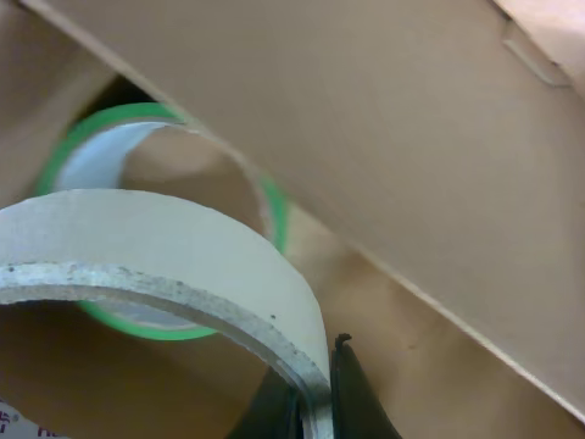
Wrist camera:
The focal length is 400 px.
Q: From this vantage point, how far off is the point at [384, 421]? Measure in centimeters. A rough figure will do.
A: Approximately 6 cm
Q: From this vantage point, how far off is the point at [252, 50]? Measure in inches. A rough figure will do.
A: Approximately 4 in
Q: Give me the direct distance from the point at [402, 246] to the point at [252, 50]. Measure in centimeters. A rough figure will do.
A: Approximately 6 cm
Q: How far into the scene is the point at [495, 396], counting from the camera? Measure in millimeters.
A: Approximately 146 mm
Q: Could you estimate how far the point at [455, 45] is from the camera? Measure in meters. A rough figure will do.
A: Approximately 0.14 m
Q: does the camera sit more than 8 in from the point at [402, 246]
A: No
